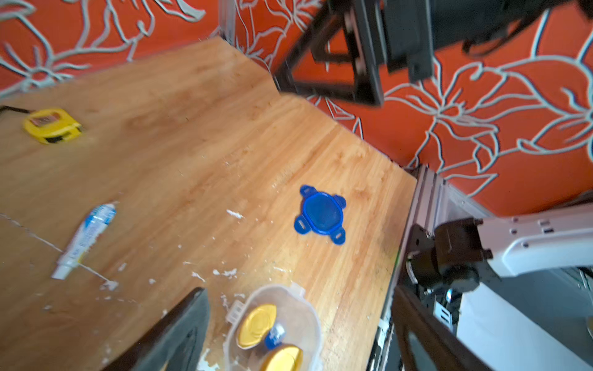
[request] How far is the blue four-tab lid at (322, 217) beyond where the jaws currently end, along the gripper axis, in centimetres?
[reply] 26.6
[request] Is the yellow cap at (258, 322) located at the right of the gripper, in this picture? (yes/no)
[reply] No
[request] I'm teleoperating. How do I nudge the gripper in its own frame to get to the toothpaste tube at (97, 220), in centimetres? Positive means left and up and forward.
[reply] (27.7, -8.7, 16.7)
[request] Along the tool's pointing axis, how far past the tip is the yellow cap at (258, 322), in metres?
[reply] 0.050
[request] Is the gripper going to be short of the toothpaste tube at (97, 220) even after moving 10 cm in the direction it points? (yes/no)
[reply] Yes
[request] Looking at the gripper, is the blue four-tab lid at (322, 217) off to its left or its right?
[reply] right
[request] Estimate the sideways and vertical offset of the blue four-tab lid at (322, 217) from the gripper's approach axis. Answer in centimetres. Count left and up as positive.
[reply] (-4.4, -15.5)
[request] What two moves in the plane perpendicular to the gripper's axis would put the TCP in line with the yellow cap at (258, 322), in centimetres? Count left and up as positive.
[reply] (3.8, -10.4)
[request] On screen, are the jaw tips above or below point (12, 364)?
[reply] Above
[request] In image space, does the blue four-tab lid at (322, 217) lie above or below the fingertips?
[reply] Above
